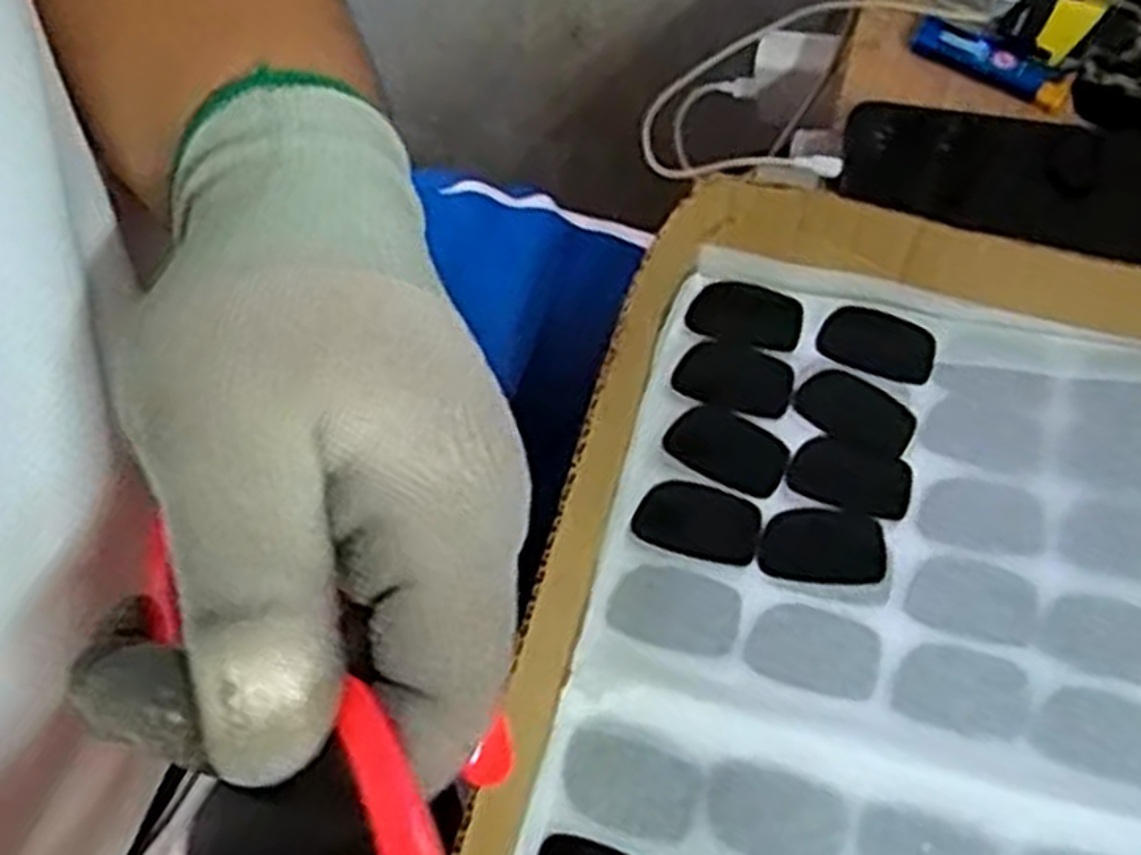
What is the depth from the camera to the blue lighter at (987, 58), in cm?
58.5
